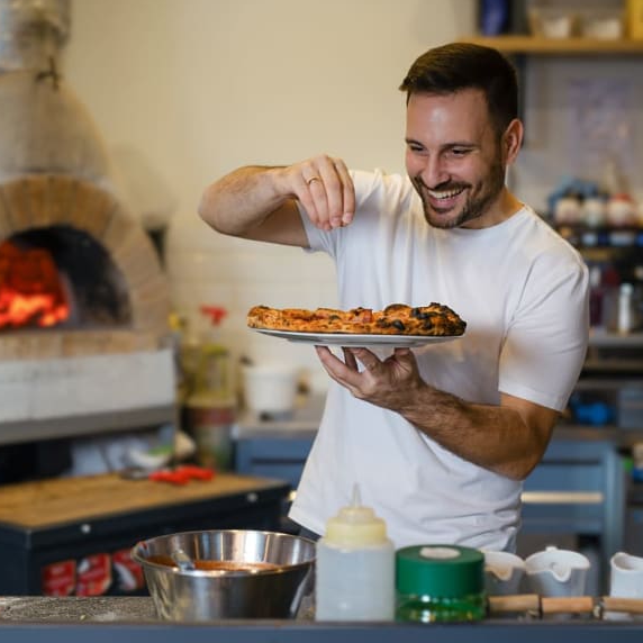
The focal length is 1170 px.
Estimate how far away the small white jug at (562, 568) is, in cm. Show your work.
Edges: (525, 569), (590, 569)
Real size ≈ 8.4 cm
Apparent size = 590 - 525 = 65 px
Depth = focal length * real size / apparent size = 1170 * 8.4 / 65 = 151.2 cm
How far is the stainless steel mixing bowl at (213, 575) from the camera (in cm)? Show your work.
Edges: (133, 555), (315, 555)
Real size ≈ 22.5 cm
Apparent size = 315 - 133 = 182 px
Depth = focal length * real size / apparent size = 1170 * 22.5 / 182 = 144.6 cm
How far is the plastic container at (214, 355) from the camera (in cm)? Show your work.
Edges: (217, 304), (216, 402)
Real size ≈ 37.4 cm
Apparent size = sqrt((217 - 216)^2 + (402 - 304)^2) = 98 px
Depth = focal length * real size / apparent size = 1170 * 37.4 / 98 = 446.5 cm
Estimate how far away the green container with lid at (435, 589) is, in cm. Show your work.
Edges: (395, 585), (485, 585)
Real size ≈ 10.6 cm
Apparent size = 485 - 395 = 90 px
Depth = focal length * real size / apparent size = 1170 * 10.6 / 90 = 137.8 cm
